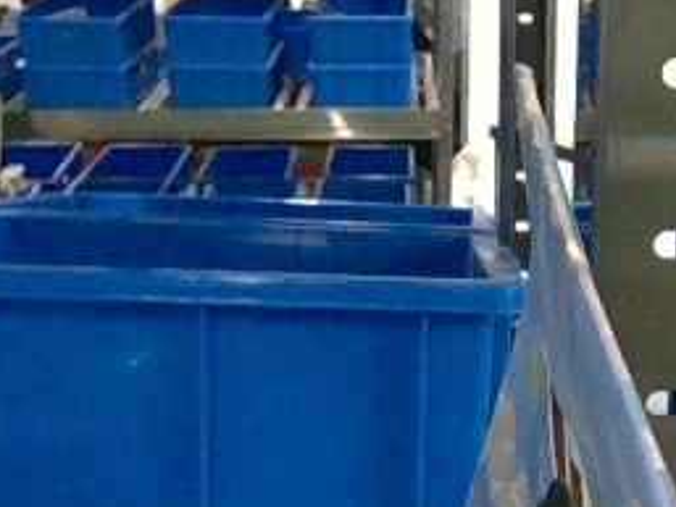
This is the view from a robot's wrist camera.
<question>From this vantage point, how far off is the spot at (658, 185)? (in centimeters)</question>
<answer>29.4 cm or so.</answer>
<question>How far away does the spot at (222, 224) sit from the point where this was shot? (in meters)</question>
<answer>0.841 m, roughly.</answer>
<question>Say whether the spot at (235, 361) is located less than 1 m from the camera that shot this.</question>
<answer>Yes.</answer>
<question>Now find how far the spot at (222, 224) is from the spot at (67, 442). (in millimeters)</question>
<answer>Estimated: 364 mm.</answer>
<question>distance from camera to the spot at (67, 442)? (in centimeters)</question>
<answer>Somewhere near 49.5 cm.</answer>
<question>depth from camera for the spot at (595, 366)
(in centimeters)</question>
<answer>9.9 cm, roughly.</answer>
